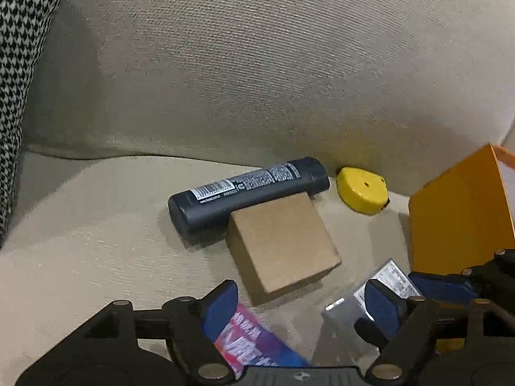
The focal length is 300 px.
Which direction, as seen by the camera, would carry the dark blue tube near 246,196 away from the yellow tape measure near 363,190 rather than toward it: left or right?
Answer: Left.
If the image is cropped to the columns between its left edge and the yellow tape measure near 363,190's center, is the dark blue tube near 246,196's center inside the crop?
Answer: Yes.
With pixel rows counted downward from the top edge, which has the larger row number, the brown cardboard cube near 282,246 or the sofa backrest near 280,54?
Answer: The brown cardboard cube.
